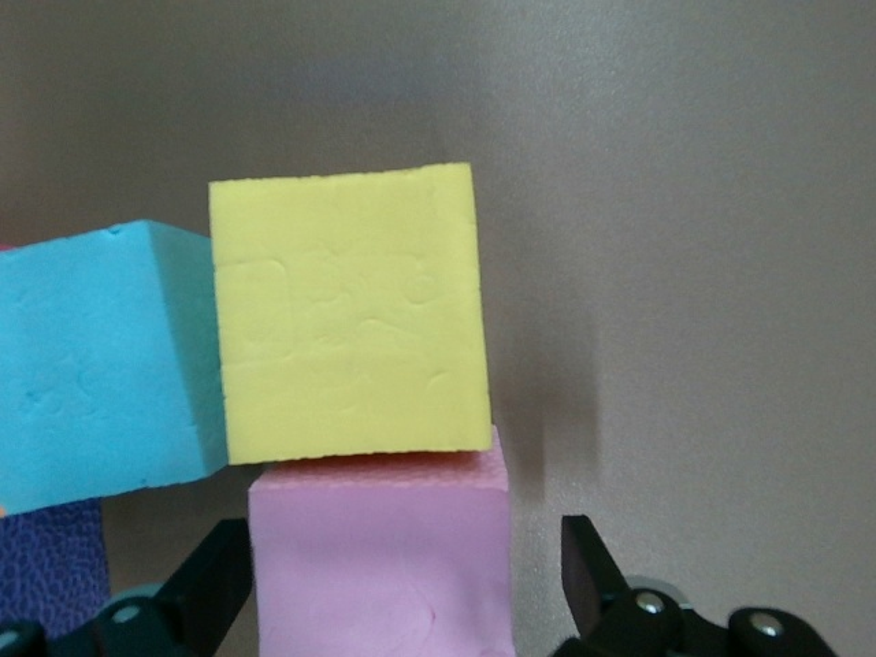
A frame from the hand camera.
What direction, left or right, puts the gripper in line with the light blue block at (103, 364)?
Left for the light blue block at (103, 364).
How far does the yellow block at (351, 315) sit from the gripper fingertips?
It measures 3 inches.
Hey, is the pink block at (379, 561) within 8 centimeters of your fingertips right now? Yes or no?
yes
